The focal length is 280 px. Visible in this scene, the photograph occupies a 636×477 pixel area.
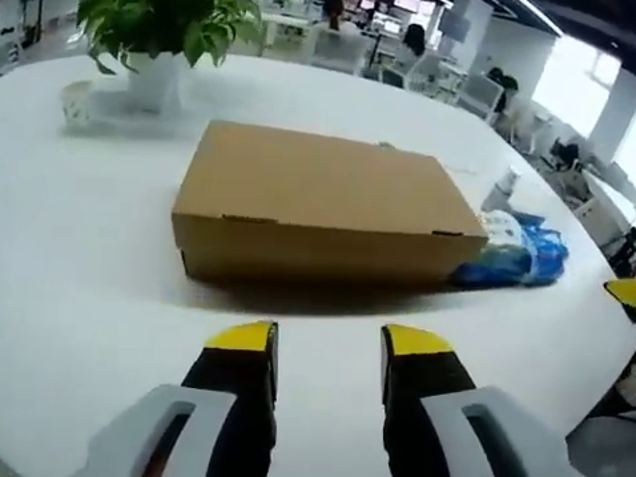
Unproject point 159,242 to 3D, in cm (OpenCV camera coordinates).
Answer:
(-16.8, 0.8, 26.5)

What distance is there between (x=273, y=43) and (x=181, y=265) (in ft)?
15.439

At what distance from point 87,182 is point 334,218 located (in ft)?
1.115

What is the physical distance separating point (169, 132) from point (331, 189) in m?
0.337

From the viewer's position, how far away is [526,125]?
260.6 centimetres

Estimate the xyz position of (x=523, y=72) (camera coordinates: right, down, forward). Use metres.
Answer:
(4.196, -3.215, 3.812)

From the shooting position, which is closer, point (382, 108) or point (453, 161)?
point (453, 161)

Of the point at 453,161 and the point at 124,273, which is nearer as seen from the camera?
the point at 124,273

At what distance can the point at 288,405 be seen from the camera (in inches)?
7.67

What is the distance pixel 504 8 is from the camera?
344.9 centimetres

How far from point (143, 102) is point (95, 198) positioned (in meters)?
0.264

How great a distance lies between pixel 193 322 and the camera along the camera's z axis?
0.222 metres

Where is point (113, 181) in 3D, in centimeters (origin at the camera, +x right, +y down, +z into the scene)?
(-27.5, -6.8, 30.1)

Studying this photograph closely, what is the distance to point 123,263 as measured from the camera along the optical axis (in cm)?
23.5

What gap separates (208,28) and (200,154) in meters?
0.306

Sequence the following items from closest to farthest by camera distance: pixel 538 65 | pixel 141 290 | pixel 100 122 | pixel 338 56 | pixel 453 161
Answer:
pixel 141 290, pixel 100 122, pixel 453 161, pixel 338 56, pixel 538 65

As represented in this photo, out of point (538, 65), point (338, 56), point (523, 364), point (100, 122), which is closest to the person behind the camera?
point (523, 364)

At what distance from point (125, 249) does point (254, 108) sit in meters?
0.409

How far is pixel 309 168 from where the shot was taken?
257 mm

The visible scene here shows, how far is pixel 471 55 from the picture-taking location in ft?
15.335

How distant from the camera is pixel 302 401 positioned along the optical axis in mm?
200

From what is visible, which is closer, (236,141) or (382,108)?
(236,141)

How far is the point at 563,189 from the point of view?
3120 mm
